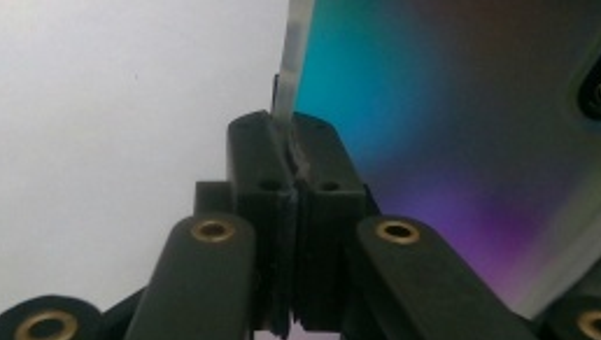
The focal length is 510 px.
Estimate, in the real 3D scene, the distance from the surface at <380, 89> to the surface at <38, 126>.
26.3 cm.
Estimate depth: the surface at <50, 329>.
5.9 cm.
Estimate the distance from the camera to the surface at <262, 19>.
49.3 cm.
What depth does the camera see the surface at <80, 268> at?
25.9 cm.
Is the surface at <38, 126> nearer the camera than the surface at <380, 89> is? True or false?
False.
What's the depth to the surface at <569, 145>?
13.2 cm.
